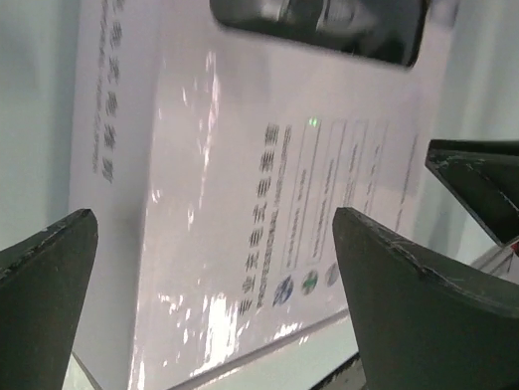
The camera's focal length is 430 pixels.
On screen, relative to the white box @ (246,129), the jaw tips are lower.
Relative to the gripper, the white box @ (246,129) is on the right.
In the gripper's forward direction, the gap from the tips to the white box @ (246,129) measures 0.035 m.
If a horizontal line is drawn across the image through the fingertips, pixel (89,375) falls below it.
